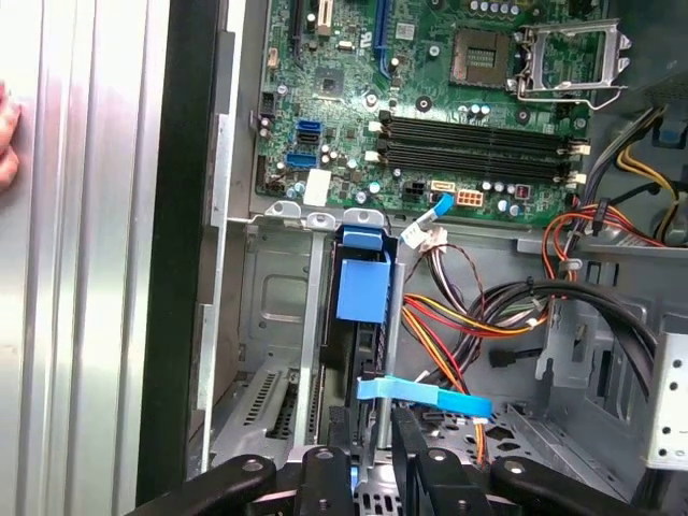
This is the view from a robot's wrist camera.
<question>Determine the distance from the point at (255, 489) to the disk located at (360, 288).
A: 18.9 centimetres
B: 9.7 centimetres
C: 5.0 centimetres
D: 36.8 centimetres</question>
<answer>B</answer>
<question>Camera-to-disk located at (360, 288) range?
A: 33.5 centimetres
B: 5.4 centimetres
C: 18.2 centimetres
D: 9.9 centimetres</question>
<answer>C</answer>
<question>How far is the point at (17, 80) away from the point at (56, 145)?
A: 8.3 centimetres
B: 5.6 centimetres
C: 3.7 centimetres</question>
<answer>B</answer>
<question>Which lies at a shorter distance from the camera: the point at (255, 489) or the point at (391, 372)?
A: the point at (391, 372)
B: the point at (255, 489)</question>
<answer>B</answer>
